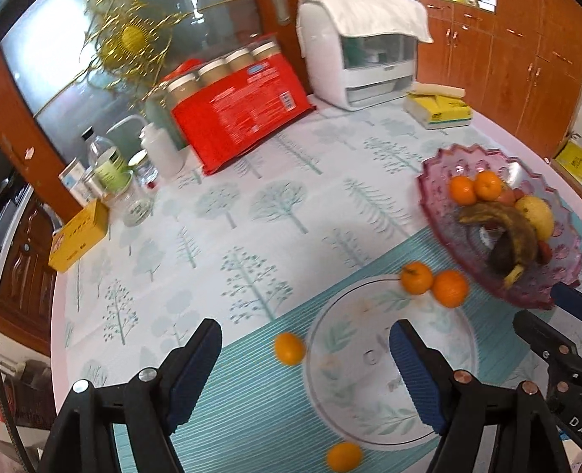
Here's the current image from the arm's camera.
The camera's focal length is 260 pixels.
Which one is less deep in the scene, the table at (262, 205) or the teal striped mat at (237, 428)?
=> The teal striped mat is nearer the lens.
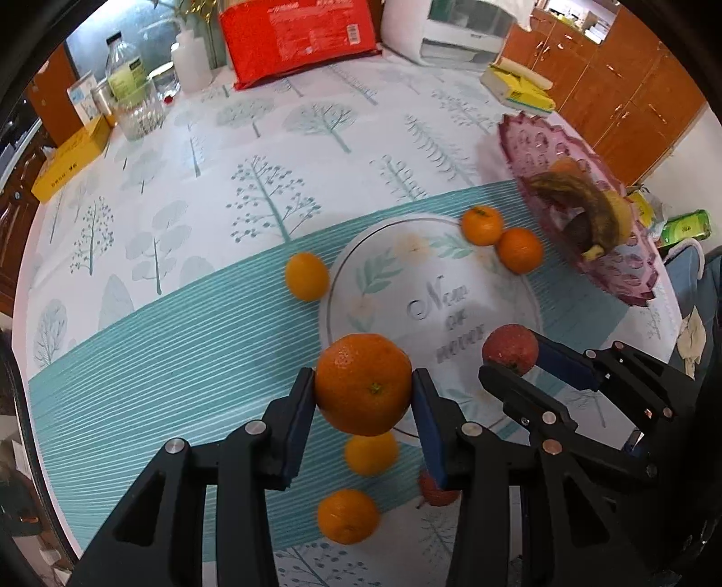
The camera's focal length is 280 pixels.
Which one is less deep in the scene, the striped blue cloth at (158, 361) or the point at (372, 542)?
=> The point at (372, 542) is nearer the lens.
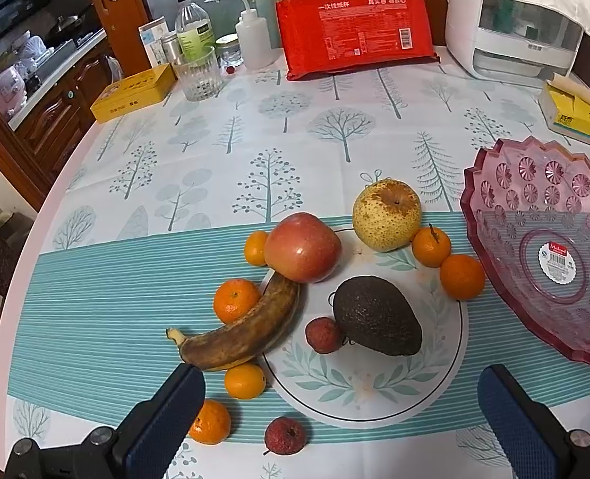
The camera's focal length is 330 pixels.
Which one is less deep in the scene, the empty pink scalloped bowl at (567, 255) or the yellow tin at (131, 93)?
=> The empty pink scalloped bowl is nearer the lens.
